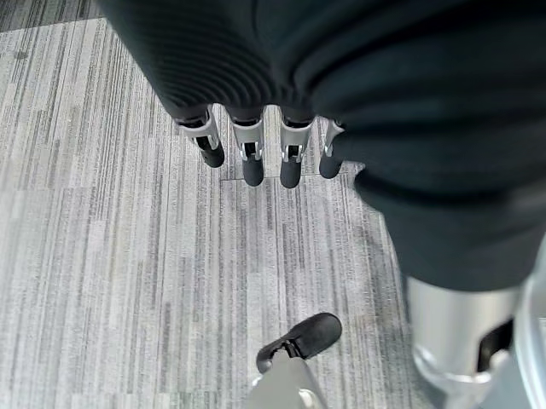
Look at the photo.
**Question:** If you stretched a string from the surface at (248, 240) straight to the surface at (202, 304), how long would it be? Reply in plain English.
**Answer:** My estimate is 6.4 inches.

**Question:** whether the surface at (130, 130) is farther from the viewer than the surface at (346, 316)
**Answer:** Yes.

**Question:** distance camera the surface at (193, 315)
Reply in plain English.
**Answer:** It's about 21.7 inches away.

**Question:** How far is the surface at (372, 296) from me, looking through this camera? Reply in plain English.
**Answer:** Estimated at 21.2 inches.

